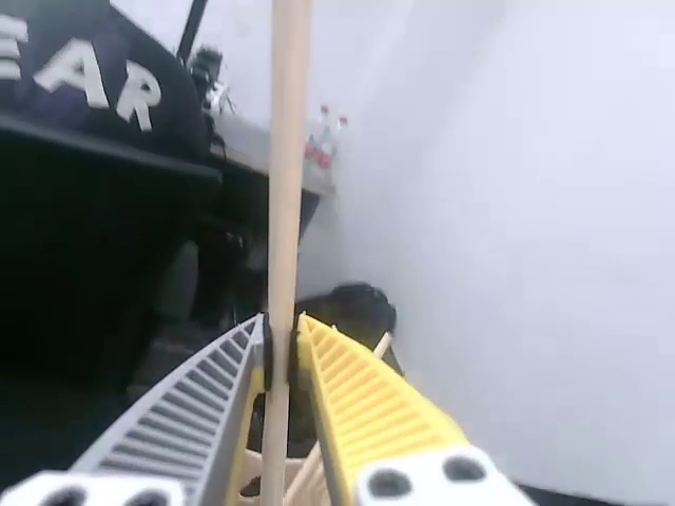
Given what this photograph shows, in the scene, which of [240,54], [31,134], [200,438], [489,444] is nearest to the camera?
[200,438]

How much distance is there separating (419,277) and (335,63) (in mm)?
806

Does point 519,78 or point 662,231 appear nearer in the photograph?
point 662,231

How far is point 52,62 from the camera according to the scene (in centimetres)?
54.8

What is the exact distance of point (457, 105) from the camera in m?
1.221

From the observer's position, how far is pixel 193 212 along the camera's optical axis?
516 millimetres

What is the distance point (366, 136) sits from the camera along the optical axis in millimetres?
1548

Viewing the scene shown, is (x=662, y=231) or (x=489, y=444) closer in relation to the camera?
(x=662, y=231)

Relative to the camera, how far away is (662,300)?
68.7 centimetres

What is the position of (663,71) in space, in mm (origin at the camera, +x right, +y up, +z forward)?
(553, 287, 781)

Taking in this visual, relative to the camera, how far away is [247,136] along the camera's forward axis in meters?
1.569

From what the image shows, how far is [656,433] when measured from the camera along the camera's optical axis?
25.61 inches

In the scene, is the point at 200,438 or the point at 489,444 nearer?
the point at 200,438

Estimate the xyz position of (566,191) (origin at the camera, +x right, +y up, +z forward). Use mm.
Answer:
(442, 101, 881)

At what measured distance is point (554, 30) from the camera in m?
1.012

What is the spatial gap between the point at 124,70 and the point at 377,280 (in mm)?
875

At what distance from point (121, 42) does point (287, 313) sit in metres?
0.598

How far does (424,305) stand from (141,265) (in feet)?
2.438

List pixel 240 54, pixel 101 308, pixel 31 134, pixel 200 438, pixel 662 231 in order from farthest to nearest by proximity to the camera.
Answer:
pixel 240 54 > pixel 662 231 > pixel 101 308 > pixel 31 134 > pixel 200 438

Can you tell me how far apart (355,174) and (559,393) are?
0.937 meters

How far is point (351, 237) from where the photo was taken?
4.832 ft

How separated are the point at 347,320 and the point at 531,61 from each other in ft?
2.427

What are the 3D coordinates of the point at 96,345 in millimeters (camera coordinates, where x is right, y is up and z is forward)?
(-288, -124, 605)
